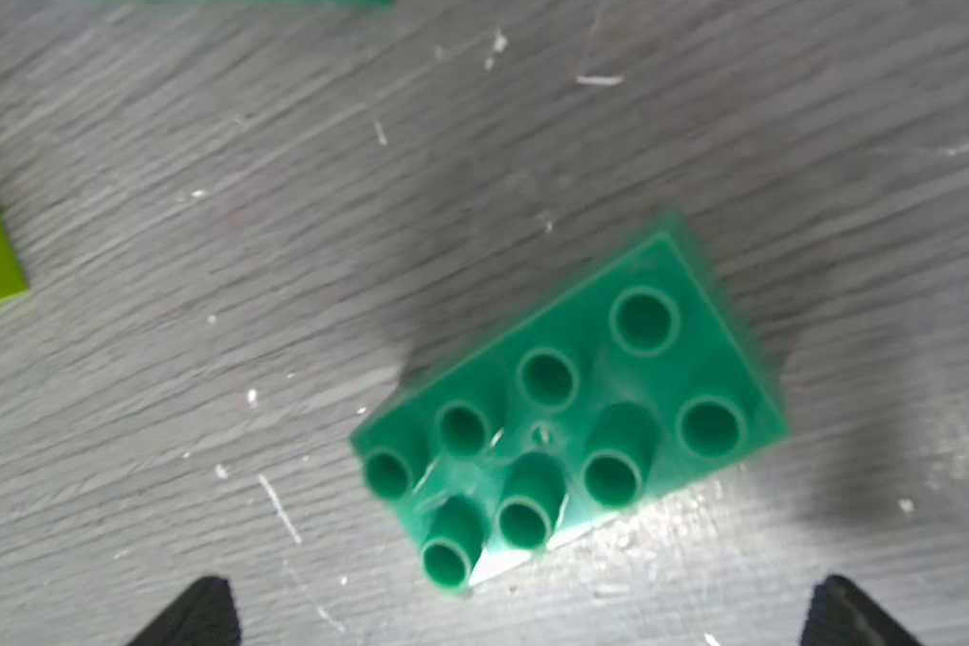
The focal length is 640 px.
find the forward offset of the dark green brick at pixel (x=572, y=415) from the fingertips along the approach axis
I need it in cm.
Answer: Estimated 1.3 cm.
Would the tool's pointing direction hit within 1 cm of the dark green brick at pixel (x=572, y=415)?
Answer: No
